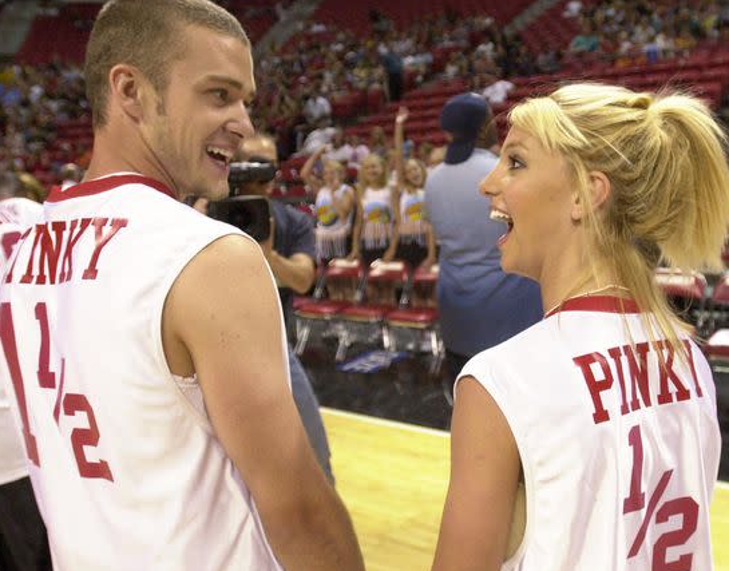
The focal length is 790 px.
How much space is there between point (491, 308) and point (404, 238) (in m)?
4.52

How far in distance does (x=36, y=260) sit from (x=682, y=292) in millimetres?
4490

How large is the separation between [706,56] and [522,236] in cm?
1091

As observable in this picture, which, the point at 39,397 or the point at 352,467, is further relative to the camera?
the point at 352,467

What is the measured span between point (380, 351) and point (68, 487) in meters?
5.74

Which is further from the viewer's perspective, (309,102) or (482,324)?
(309,102)

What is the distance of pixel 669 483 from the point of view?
3.45ft

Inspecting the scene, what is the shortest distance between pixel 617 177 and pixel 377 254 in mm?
6589

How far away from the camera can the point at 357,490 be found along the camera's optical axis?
3.88 meters

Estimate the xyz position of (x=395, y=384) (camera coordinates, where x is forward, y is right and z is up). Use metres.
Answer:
(5.81, 0.23, -0.73)

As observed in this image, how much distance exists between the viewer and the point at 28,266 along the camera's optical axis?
1.16 m

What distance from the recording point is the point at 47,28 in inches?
904

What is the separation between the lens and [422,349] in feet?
22.1

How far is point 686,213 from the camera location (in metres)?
1.12

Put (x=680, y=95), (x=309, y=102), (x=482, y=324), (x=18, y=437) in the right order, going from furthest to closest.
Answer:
1. (x=309, y=102)
2. (x=482, y=324)
3. (x=18, y=437)
4. (x=680, y=95)

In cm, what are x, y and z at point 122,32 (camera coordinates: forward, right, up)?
(110, -34, 35)

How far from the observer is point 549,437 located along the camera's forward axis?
37.4 inches

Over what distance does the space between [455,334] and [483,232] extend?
16.0 inches

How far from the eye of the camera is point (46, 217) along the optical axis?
118 centimetres

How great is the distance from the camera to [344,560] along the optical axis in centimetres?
103

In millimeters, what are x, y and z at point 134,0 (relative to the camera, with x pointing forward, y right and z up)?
(1125, -329, 407)

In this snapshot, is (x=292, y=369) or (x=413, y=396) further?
(x=413, y=396)

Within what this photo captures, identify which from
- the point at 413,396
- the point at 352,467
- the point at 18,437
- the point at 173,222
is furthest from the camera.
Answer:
the point at 413,396
